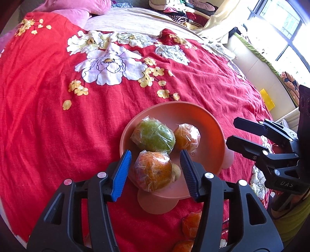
Estimate the distance from the camera to the orange-pink bowl near (x=209, y=124). [centimetres] Format: JSON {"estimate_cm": 18.4}
Estimate the distance from the camera to the surface at (x=191, y=210). [centimetres] Format: JSON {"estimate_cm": 12.8}
Estimate the distance from the camera to the wrapped green fruit near (x=153, y=135). [centimetres] Format: JSON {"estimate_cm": 13.6}
Estimate the distance from the camera to the surface at (x=146, y=124). [centimetres] Format: JSON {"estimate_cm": 14.2}
Estimate the distance from the camera to the surface at (x=151, y=59). [centimetres] Format: JSON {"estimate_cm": 24.7}
